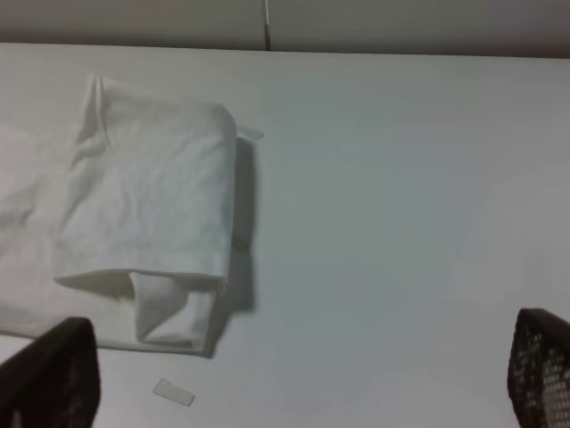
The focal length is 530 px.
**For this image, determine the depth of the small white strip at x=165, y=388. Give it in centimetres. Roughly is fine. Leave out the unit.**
37

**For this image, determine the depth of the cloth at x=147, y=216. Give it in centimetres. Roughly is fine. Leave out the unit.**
44

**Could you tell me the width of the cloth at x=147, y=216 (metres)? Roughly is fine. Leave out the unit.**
0.15

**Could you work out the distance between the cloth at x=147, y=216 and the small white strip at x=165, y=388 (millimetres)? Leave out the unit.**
140

